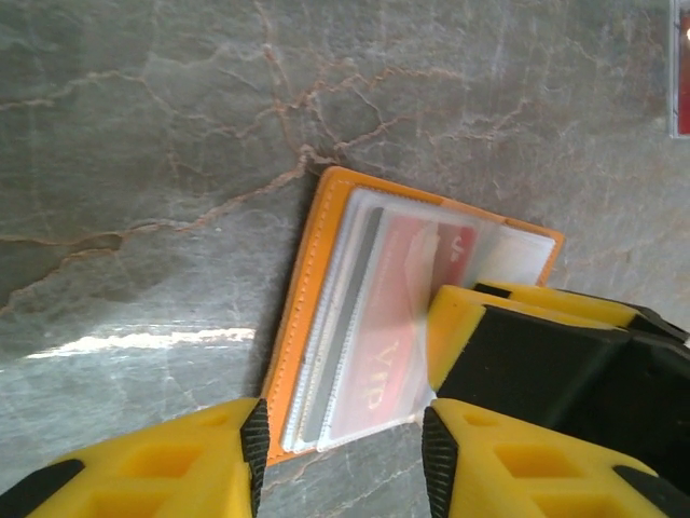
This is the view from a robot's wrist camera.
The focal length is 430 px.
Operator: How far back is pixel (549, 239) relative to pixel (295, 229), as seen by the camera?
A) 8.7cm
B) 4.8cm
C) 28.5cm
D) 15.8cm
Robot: A) 8.7cm
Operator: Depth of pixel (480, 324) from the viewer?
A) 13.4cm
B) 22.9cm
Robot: A) 13.4cm
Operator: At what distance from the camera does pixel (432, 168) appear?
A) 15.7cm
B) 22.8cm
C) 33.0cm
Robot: A) 15.7cm
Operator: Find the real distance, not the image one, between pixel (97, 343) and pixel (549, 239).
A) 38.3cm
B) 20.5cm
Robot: B) 20.5cm
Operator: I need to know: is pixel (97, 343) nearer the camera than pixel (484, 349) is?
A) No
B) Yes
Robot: B) Yes
